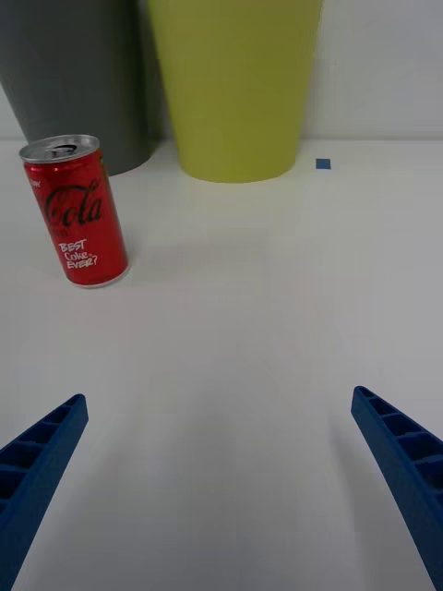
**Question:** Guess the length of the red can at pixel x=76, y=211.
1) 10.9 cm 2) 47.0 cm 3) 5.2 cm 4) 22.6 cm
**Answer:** 1) 10.9 cm

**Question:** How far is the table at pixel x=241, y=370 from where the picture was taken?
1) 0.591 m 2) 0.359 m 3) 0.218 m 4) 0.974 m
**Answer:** 3) 0.218 m

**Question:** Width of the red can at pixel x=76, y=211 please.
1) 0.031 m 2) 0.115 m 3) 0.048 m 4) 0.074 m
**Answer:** 3) 0.048 m

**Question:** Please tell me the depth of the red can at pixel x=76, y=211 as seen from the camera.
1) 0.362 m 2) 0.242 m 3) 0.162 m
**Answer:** 2) 0.242 m

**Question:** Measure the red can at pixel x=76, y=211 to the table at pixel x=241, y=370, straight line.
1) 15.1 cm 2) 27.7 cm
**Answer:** 1) 15.1 cm

